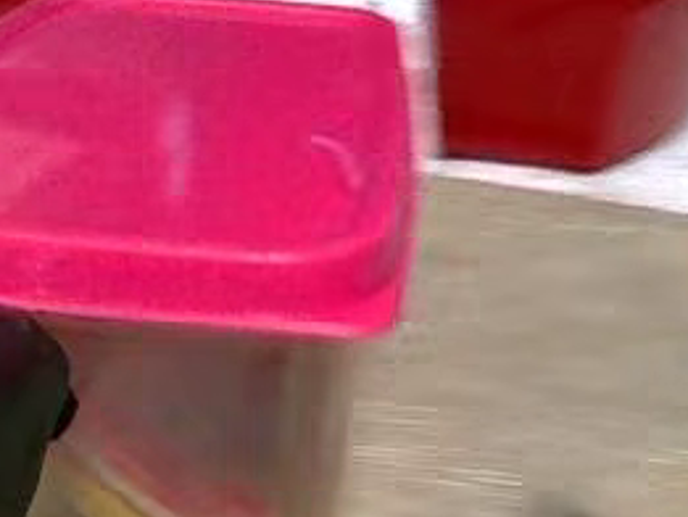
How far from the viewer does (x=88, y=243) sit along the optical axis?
0.340ft

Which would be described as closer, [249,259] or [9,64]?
[249,259]

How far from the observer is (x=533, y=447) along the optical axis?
18.3cm

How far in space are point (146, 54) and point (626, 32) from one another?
14.7 centimetres

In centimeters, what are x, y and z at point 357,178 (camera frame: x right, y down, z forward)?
(0.1, -0.9, 12.1)

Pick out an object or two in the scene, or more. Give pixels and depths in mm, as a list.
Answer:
- pink-lidded tub (125, 217): 108 mm

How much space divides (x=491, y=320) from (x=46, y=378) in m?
0.130

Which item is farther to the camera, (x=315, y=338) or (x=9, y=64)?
(x=9, y=64)

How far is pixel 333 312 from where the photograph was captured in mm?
110

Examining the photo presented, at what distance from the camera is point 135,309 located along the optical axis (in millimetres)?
105

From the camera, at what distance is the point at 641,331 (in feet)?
0.709

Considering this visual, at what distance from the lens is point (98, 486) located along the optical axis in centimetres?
12.6

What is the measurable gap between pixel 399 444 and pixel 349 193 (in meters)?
0.075

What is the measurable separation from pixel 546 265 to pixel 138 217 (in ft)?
0.474

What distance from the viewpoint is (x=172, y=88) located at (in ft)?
0.470

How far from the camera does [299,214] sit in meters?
0.113

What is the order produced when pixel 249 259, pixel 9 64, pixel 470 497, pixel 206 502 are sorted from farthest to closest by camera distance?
pixel 470 497
pixel 9 64
pixel 206 502
pixel 249 259

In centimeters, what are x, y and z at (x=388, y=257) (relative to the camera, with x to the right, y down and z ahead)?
(0.5, 0.0, 11.5)
